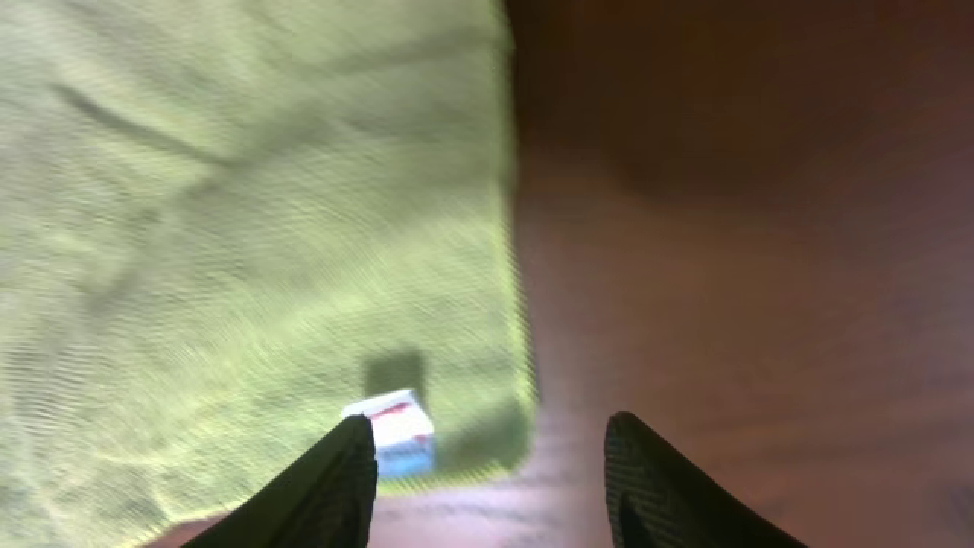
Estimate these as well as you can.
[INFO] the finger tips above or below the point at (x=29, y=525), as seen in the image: above
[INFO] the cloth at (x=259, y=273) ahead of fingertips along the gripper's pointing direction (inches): 3
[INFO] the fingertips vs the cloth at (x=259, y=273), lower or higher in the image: lower
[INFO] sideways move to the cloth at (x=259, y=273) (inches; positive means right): -3
